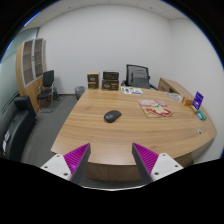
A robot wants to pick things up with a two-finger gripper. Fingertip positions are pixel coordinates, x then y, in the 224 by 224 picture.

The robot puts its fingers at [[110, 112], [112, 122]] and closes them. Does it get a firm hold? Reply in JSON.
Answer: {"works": true}

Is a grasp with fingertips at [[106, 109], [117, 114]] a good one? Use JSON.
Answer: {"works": false, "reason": "finger_hits_object"}

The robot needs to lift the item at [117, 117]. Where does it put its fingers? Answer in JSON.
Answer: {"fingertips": [[103, 115], [113, 124]]}

